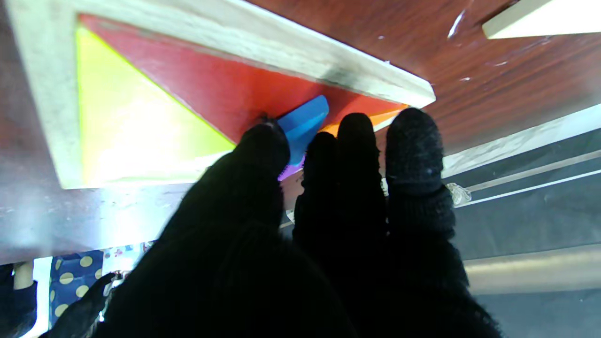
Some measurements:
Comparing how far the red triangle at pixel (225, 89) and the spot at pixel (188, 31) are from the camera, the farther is the red triangle at pixel (225, 89).
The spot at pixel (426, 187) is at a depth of 9.4 centimeters.
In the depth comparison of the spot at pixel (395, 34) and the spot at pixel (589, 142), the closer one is the spot at pixel (395, 34).
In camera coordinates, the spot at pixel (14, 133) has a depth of 9.9 centimeters.
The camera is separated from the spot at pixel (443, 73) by 13.7 centimeters.
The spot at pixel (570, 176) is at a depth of 33.5 centimeters.
